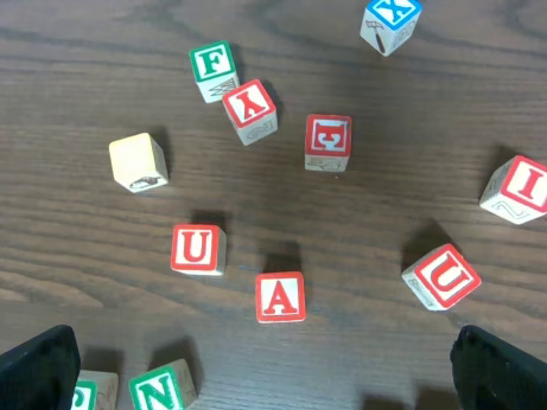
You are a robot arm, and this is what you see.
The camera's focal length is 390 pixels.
### If you scanned the image starting at its left edge, which would you reach last, the green-lettered block @ (215, 71) or the blue-faced cube @ (394, 27)?
the blue-faced cube

### If this photo were printed as a transparency, would the blue-faced cube @ (394, 27) appear on the right or left when viewed face-down?
left

